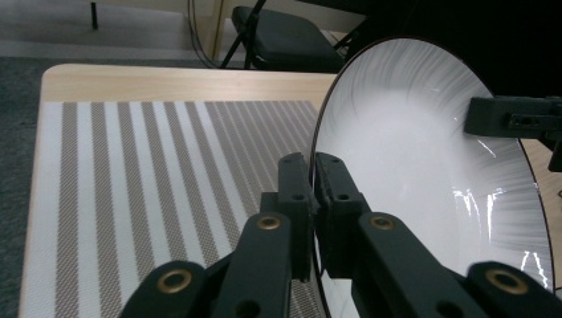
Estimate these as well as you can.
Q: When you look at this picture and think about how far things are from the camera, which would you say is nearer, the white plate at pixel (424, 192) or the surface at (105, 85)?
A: The white plate at pixel (424, 192).
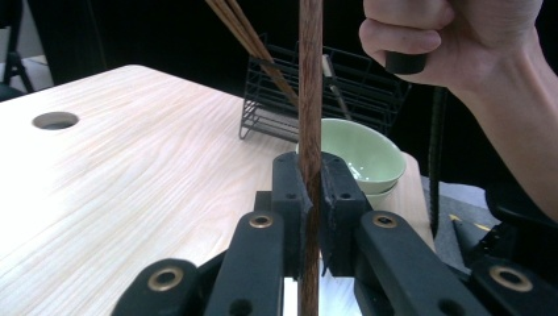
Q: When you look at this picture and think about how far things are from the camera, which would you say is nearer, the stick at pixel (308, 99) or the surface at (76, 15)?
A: The stick at pixel (308, 99).
